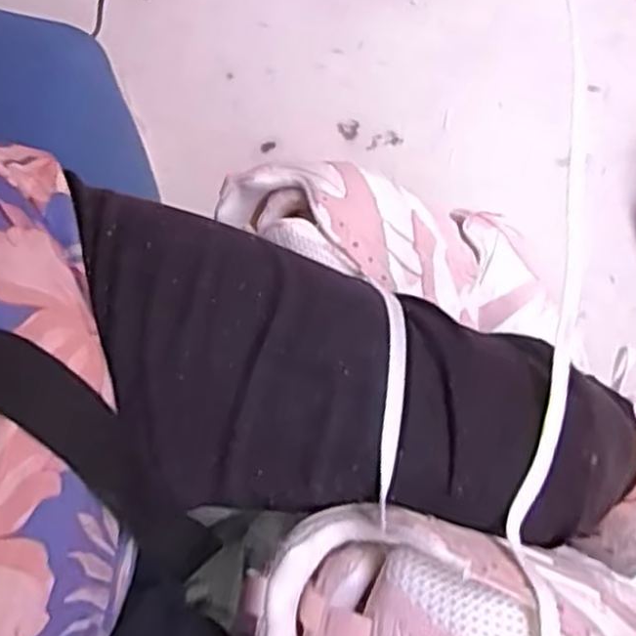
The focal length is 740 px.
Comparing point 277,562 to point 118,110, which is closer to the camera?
point 277,562

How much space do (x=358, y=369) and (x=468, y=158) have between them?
1.748 feet

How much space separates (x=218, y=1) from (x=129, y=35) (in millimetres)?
121

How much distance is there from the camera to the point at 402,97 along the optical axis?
2.798 feet

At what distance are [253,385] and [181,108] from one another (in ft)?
1.841

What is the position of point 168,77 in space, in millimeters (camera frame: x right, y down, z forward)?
(-180, -289, 844)

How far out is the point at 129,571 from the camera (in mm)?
374

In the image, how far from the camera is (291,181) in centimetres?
54.3

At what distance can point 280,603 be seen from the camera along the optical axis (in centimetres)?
37.2

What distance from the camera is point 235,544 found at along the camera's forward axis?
66.1cm

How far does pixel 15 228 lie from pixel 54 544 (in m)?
0.132

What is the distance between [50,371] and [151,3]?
0.717 meters

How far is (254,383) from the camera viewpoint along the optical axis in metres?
0.363

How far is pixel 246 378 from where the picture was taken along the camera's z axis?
364 mm

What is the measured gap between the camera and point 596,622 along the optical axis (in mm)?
355

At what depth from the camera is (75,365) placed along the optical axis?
0.322 metres

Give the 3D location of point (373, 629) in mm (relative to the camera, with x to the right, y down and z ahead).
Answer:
(24, 131, 360)

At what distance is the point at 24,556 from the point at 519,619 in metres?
0.203

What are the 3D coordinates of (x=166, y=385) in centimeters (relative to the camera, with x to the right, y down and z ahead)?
(-7.3, 2.8, 36.6)
